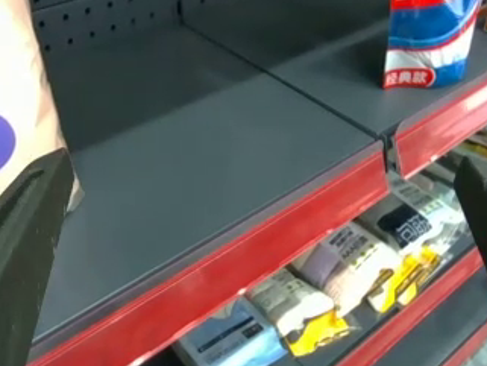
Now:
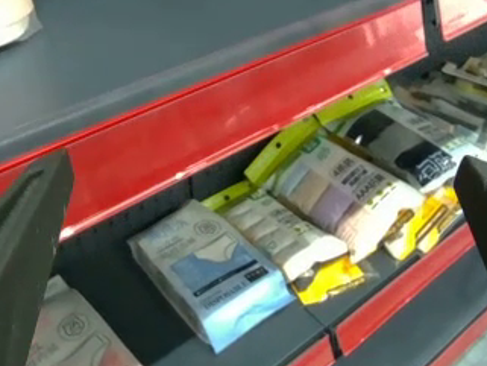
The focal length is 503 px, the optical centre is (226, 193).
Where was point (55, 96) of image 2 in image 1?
[101, 274]
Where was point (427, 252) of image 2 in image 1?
[406, 305]
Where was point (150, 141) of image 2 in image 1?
[171, 304]
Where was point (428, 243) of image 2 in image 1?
[407, 297]
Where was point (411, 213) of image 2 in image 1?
[391, 272]
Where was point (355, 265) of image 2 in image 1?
[341, 318]
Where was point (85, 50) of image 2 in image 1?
[119, 221]
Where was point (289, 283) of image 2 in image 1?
[281, 337]
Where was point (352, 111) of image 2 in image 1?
hidden
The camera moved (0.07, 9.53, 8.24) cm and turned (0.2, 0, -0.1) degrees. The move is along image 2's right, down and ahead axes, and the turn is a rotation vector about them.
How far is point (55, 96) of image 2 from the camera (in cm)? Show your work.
Same point in image 1: (101, 274)
Lens distortion: small
Without the rotation = (101, 274) rotated by (-0.2, 0, 0.1) degrees = (101, 276)
Parallax in y = 276 − 96 = 180 px
Pixels from centre = 276 − 193 = 83 px
Depth = (focal length × move down − pixels from centre × move ahead) / parallax = (503 × 9.53 − 83 × 8.24) / 180 = (4793.59 − 683.92) / 180 = 4109.67 / 180 = 22.8 cm
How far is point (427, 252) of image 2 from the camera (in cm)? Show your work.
Same point in image 1: (406, 305)
Lens distortion: small
Without the rotation = (406, 305) rotated by (-0.2, 0, 0.1) degrees = (406, 307)
Parallax in y = 307 − 252 = 55 px
Pixels from centre = 307 − 193 = 114 px
Depth = (focal length × move down − pixels from centre × move ahead) / parallax = (503 × 9.53 − 114 × 8.24) / 55 = (4793.59 − 939.36) / 55 = 3854.23 / 55 = 70.1 cm
